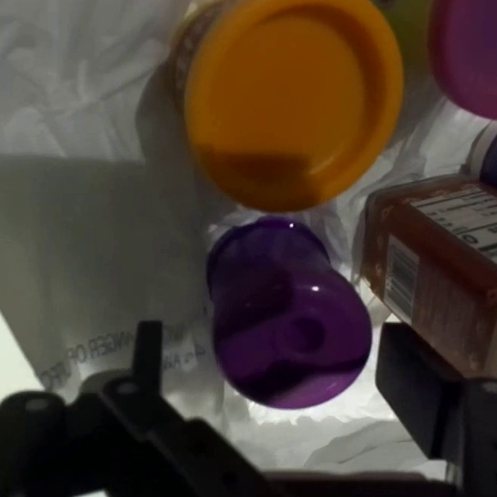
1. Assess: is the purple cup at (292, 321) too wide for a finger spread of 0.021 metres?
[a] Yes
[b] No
[a] Yes
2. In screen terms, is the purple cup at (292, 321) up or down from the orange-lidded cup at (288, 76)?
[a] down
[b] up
[a] down
